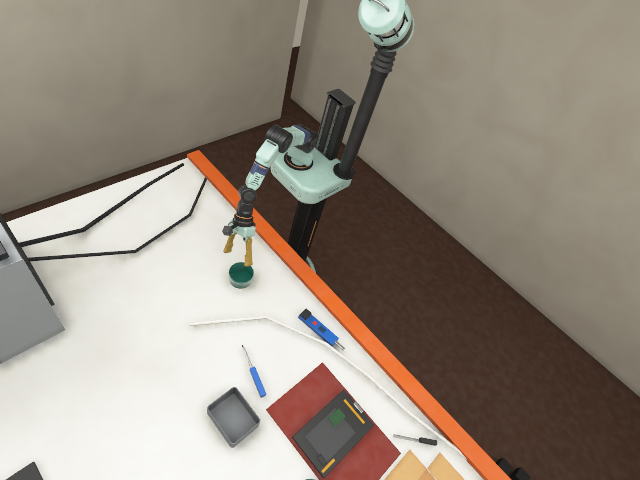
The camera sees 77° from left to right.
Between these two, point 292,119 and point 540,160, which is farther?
point 292,119

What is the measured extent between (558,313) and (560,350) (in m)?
0.237

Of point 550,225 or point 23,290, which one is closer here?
point 23,290

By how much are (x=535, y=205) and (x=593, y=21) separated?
0.995 m

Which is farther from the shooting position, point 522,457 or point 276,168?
point 522,457

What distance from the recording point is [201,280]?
4.742ft

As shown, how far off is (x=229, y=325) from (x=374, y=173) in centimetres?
222.1

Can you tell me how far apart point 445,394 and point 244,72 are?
244.4 centimetres

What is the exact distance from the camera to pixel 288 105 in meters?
3.605

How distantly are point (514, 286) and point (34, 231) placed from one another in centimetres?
276.9

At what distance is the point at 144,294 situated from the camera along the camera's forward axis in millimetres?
1366

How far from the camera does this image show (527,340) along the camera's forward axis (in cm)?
259.3

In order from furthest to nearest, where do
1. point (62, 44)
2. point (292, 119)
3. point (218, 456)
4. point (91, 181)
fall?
point (292, 119) > point (91, 181) > point (62, 44) > point (218, 456)

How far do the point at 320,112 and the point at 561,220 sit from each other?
2043mm

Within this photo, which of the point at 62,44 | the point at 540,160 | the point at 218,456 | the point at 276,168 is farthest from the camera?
the point at 540,160

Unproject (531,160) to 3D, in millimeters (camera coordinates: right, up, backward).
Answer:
(1235, 464, -2364)

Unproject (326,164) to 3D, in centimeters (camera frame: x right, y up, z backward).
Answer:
(2.6, 29.9, -160.4)

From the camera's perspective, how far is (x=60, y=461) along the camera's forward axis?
3.407 ft

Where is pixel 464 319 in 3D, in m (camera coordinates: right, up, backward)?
(0.923, -0.508, -2.586)

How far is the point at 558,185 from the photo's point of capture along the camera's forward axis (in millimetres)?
2316

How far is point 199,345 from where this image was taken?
4.267 feet

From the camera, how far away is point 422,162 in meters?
2.934

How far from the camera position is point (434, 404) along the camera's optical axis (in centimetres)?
132.8
